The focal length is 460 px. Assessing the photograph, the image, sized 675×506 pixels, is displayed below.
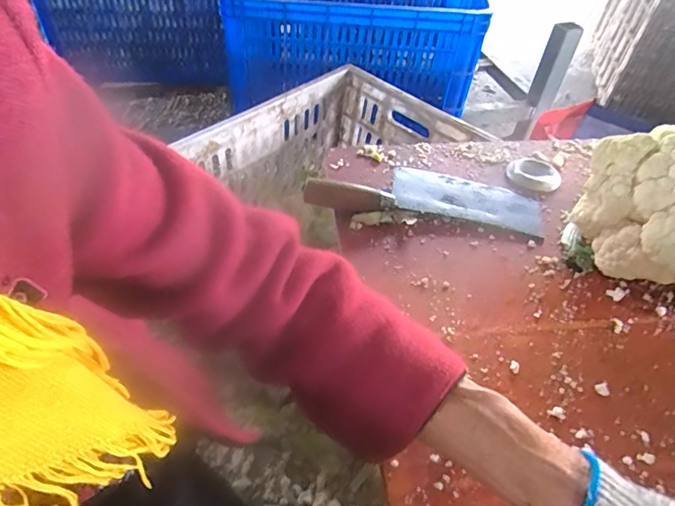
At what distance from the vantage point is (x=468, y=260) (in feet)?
1.553

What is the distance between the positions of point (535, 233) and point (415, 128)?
38.4cm

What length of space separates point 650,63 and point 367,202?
3.692 ft

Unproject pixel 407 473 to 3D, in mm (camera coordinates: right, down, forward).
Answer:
(48, 152, 321)

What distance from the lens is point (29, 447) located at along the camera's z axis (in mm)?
136

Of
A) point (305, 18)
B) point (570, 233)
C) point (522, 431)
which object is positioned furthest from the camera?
point (305, 18)

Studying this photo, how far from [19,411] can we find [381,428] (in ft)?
0.658

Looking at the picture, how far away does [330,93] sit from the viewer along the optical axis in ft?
2.797

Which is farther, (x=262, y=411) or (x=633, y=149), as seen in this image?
(x=262, y=411)

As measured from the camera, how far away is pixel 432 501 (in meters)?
0.312

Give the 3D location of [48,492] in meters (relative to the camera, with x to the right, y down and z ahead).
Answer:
(-0.095, 0.079, 0.145)

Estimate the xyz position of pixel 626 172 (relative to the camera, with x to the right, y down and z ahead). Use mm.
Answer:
(266, -74, 445)

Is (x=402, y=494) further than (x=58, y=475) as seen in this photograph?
Yes

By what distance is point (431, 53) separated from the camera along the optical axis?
2.819 ft

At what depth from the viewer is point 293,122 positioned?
0.822 m

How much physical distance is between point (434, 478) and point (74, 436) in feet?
0.816

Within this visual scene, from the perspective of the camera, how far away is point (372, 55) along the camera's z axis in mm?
870

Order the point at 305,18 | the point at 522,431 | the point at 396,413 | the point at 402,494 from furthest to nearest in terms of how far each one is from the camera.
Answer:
1. the point at 305,18
2. the point at 402,494
3. the point at 396,413
4. the point at 522,431

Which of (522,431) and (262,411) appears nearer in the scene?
(522,431)

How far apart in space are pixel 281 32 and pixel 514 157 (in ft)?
1.658

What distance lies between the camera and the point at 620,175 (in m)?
0.448

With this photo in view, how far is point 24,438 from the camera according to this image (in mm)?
135

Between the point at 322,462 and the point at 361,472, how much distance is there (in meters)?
0.055
